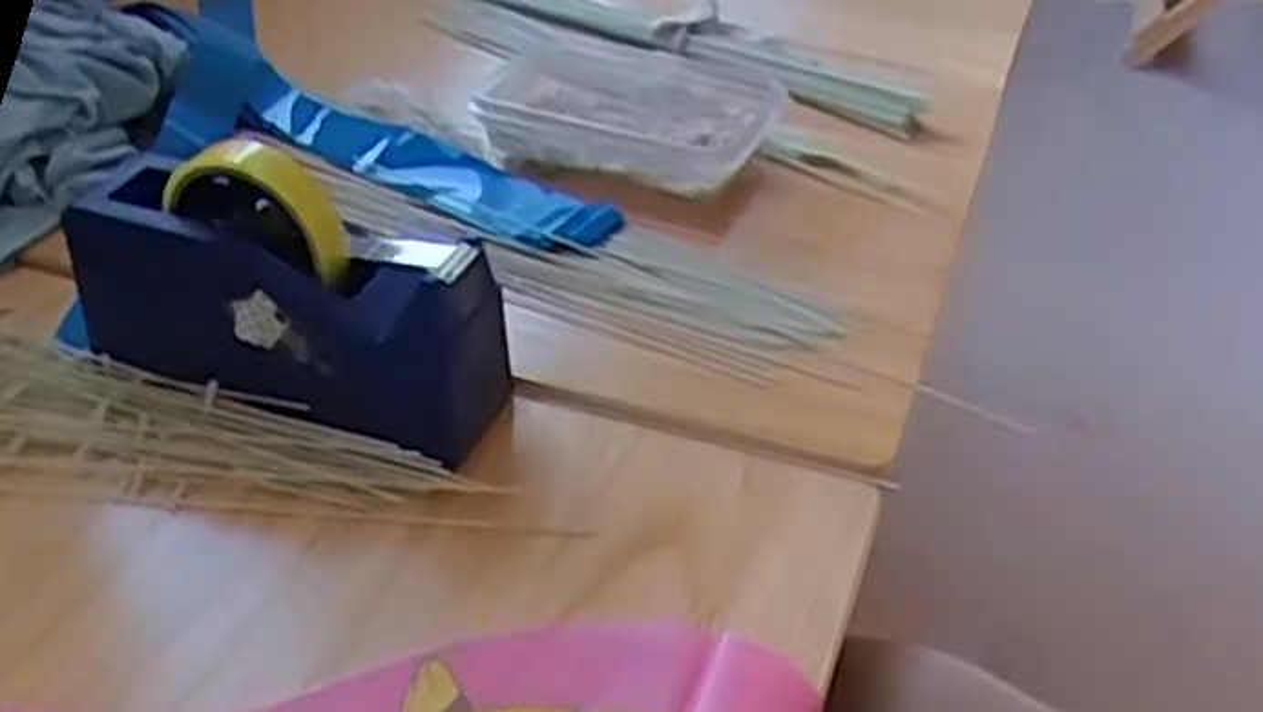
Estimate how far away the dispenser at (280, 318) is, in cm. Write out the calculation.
Endpoints: (62, 230), (512, 374)
Physical span ≈ 22.3 cm
Span in the image = √((512 - 62)² + (374 - 230)²) = 472 px
Focal length ≈ 1280 px
Distance from the camera = focal length × physical span / span in the image = 1280 × 22.3 / 472 = 60.5 cm
